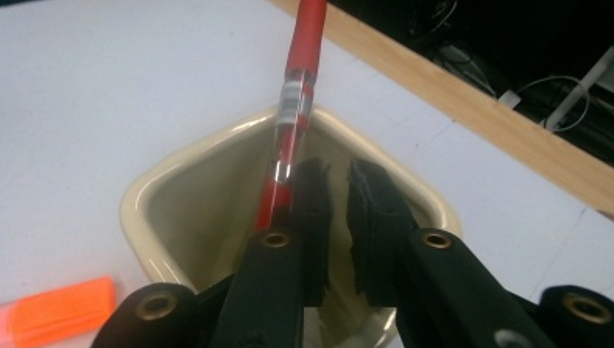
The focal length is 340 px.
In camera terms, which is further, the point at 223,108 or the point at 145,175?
the point at 223,108

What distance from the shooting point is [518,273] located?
8.41 inches

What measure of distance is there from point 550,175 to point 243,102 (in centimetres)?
28.1

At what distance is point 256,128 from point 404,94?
25.4 centimetres

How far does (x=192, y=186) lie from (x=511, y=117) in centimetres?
35.2

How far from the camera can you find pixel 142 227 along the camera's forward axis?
90mm

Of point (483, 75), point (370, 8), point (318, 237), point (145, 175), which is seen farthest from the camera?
point (483, 75)

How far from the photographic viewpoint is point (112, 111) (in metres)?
0.269

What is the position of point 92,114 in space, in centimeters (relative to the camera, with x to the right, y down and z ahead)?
(-16.8, -4.6, 26.5)

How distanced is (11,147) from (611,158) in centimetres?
183.7

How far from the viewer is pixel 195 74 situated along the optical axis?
311 millimetres

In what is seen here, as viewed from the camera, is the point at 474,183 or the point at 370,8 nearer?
the point at 474,183

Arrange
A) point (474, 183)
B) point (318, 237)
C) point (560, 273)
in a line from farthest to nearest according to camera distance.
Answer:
point (474, 183) > point (560, 273) > point (318, 237)

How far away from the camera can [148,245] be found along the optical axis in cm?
7.8

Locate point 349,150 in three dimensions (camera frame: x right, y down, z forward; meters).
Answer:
(0.013, -0.007, 0.105)

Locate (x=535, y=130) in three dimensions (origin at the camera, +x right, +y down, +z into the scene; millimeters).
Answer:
(232, -44, 340)

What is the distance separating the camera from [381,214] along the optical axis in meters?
0.077

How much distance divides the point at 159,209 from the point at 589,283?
0.260 meters

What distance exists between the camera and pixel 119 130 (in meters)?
0.257

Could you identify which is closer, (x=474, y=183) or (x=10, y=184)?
(x=10, y=184)

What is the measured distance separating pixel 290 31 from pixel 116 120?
20.9 cm

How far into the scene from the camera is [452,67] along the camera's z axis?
1640 millimetres

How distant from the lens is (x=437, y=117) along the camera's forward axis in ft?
1.008
